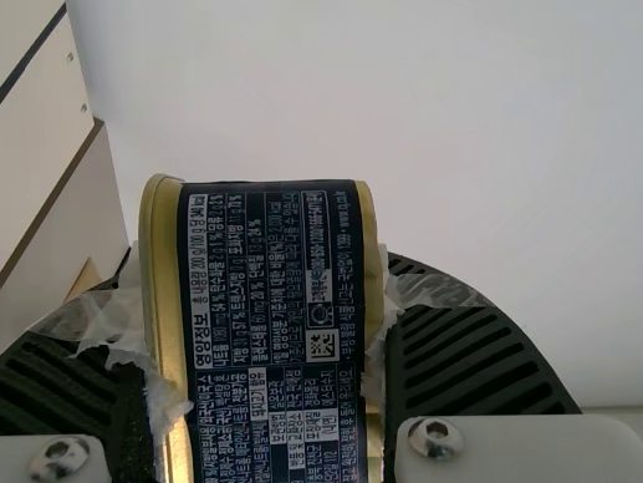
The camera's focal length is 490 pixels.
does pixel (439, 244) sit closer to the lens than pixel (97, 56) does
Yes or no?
no

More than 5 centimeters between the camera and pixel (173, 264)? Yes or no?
yes

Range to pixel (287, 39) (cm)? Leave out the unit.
65.4

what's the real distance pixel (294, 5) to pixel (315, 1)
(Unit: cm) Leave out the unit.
3.0

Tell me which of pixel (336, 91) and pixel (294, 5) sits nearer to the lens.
pixel (294, 5)

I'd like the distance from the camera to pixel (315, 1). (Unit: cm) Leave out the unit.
59.5

